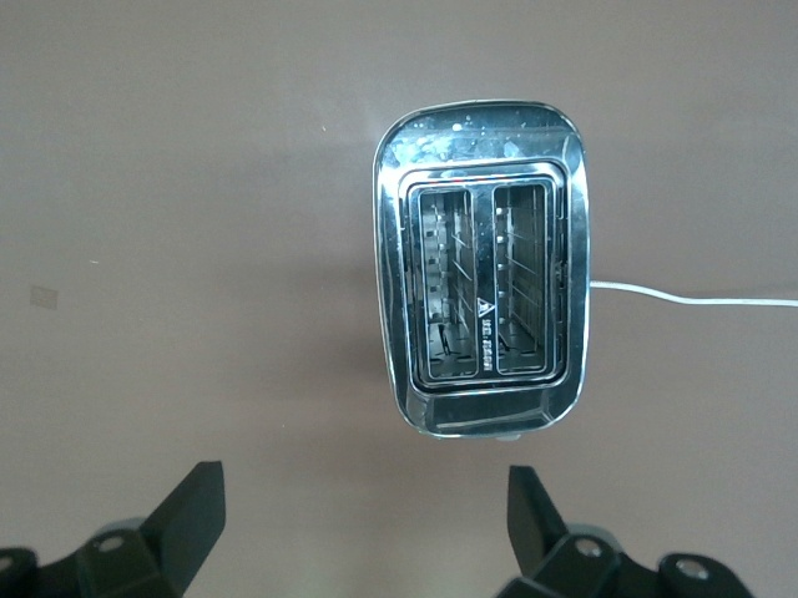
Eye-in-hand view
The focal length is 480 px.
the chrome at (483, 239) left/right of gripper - Right.
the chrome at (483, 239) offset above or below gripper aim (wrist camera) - 82 mm up.
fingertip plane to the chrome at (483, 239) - 194 mm.
